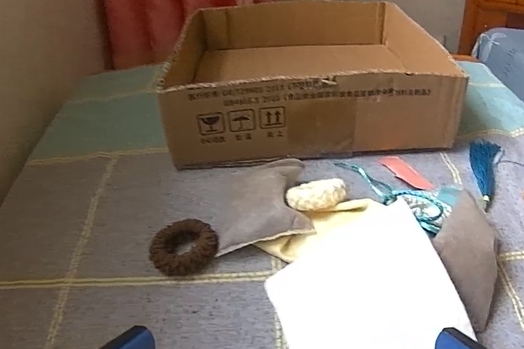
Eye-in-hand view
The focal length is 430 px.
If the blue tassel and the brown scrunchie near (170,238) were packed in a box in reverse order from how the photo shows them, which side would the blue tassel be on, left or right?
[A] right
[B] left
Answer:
B
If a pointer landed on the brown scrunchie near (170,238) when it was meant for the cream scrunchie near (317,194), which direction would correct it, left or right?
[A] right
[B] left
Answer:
A
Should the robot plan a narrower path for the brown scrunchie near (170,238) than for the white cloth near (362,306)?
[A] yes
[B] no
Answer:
A
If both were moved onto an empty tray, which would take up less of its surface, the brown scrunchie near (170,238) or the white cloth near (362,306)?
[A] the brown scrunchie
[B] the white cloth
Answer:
A
